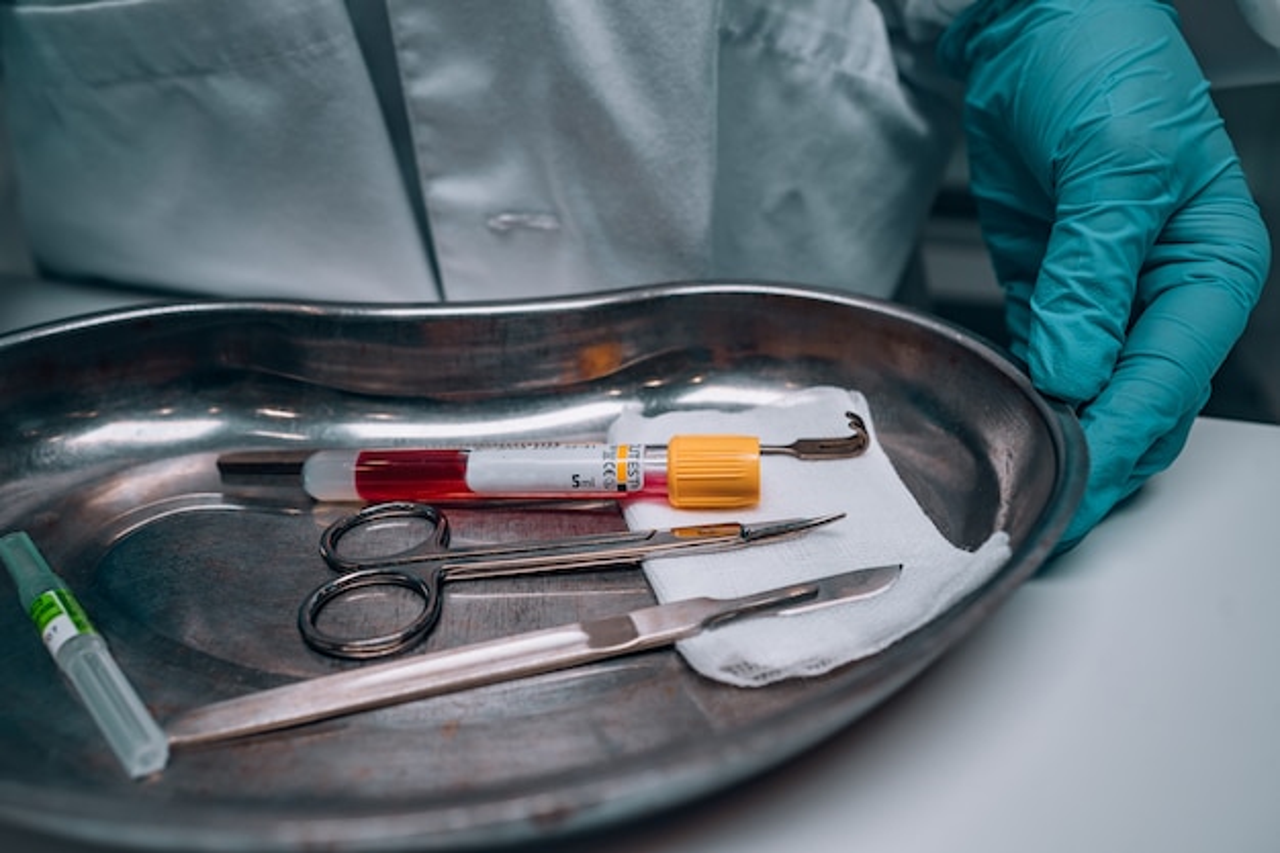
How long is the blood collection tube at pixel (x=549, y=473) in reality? About 10.1 cm.
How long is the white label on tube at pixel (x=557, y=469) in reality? About 3.9 cm.
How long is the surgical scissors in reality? About 11.3 cm.
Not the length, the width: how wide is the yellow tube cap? About 1.6 cm.
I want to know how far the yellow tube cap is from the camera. About 33.6 cm.
